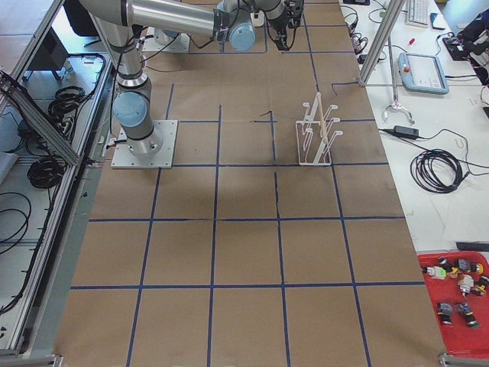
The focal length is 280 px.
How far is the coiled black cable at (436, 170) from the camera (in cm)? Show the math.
Edges: (411, 170), (462, 170)
Actual size ≈ 21.1 cm
Size in pixels = 462 - 411 = 51 px
Distance = focal length · actual size / size in pixels = 280 · 21.1 / 51 = 115.8 cm
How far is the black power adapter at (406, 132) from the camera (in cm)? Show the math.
Edges: (394, 130), (419, 133)
Actual size ≈ 11.3 cm
Size in pixels = √((419 - 394)² + (133 - 130)²) = 25 px
Distance = focal length · actual size / size in pixels = 280 · 11.3 / 25 = 126.6 cm
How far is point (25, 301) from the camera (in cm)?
153.4
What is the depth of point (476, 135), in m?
1.342
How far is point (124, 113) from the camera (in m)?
1.019
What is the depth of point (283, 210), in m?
1.078
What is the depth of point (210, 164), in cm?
118.1
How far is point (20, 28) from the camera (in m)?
1.617
